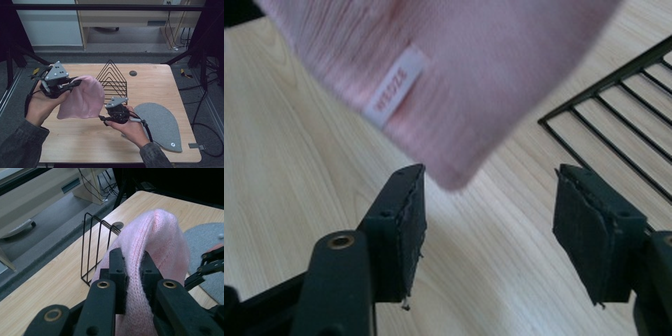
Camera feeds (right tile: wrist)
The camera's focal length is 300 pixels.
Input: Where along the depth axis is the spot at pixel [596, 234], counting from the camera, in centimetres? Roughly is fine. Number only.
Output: 7
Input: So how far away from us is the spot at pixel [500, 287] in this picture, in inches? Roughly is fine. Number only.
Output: 8
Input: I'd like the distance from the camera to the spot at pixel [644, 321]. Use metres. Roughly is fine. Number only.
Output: 0.06
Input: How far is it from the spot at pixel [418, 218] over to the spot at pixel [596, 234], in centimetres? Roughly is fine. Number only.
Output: 5
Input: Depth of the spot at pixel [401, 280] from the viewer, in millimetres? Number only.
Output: 76
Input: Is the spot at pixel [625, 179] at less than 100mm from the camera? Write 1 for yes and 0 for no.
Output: 0
